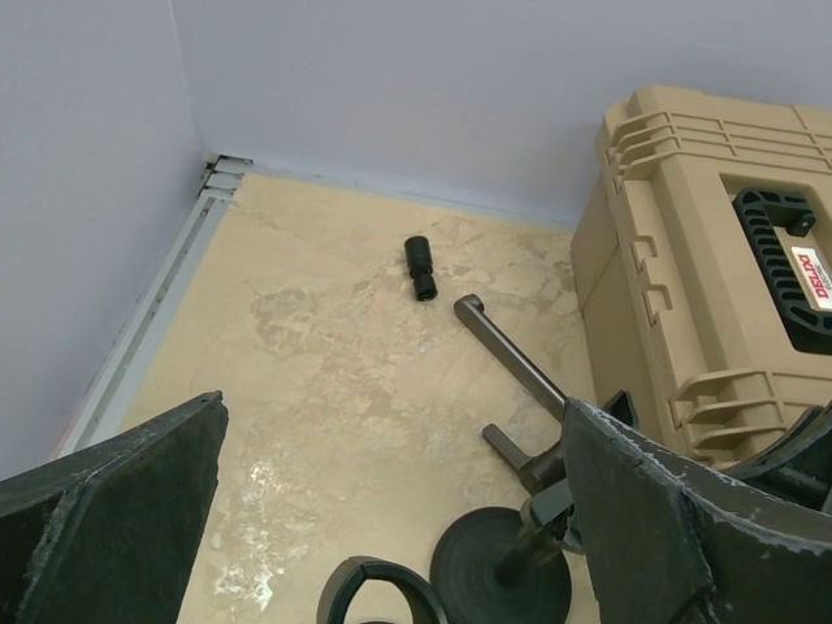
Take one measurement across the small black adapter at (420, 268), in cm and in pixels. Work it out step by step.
Actual size ≈ 7.6 cm
Edge pixels: (414, 235), (426, 301)
Apparent size = √((426 - 414)² + (301 - 235)²) = 67 px
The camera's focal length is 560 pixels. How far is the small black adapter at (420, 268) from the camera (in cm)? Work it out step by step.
Distance = focal length · actual size / apparent size = 560 · 7.6 / 67 = 63.5 cm
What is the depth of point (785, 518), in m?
0.074
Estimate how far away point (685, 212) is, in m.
0.403
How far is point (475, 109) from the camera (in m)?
0.609
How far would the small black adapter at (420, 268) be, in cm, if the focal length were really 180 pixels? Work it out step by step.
Distance = focal length · actual size / apparent size = 180 · 7.6 / 67 = 20.4 cm
